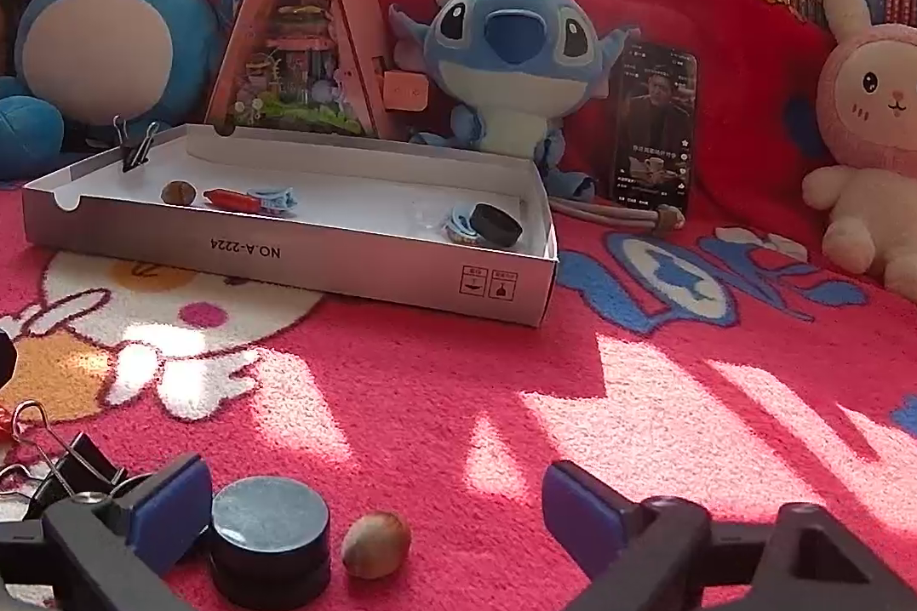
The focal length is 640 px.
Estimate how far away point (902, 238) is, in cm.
40.0
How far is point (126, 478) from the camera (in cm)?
17.9
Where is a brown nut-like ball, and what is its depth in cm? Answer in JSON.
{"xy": [378, 539], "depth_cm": 16.3}
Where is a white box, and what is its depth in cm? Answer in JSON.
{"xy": [373, 201], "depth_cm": 45.6}
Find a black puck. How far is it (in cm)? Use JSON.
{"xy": [269, 528], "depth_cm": 15.7}
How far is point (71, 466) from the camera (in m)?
0.168
